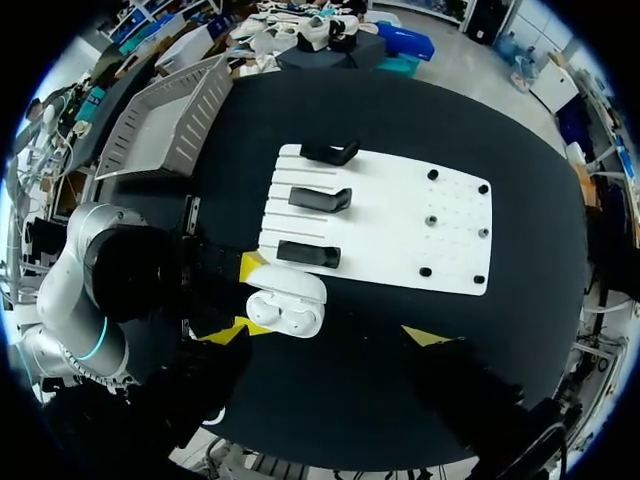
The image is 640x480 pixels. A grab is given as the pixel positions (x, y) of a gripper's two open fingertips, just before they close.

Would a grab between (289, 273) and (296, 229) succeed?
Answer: No

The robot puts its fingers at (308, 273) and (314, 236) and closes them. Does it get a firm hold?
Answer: No

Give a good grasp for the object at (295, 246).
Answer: [[274, 256], [350, 256]]

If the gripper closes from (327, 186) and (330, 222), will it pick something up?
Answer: Yes

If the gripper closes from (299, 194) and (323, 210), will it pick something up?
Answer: No

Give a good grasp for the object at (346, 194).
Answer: [[318, 221], [324, 186]]

